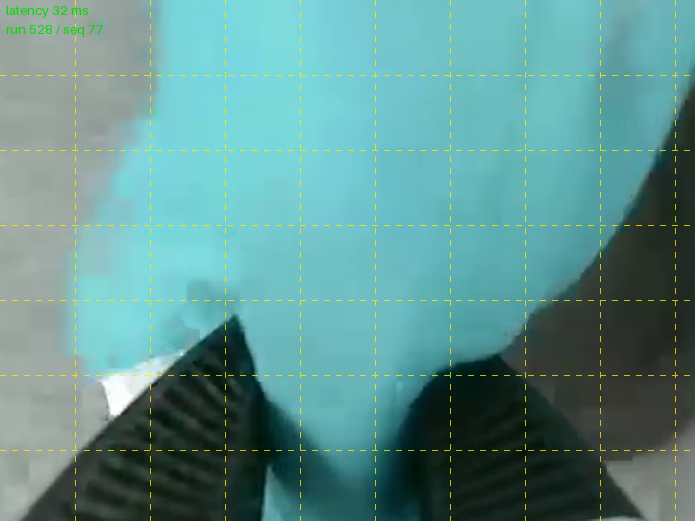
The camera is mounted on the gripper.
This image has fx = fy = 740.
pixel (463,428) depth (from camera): 10 centimetres
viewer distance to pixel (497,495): 9 centimetres
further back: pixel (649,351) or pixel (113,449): Pixel (649,351)
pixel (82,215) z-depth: 27 centimetres
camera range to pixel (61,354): 28 centimetres
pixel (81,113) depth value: 26 centimetres
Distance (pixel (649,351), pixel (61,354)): 21 centimetres
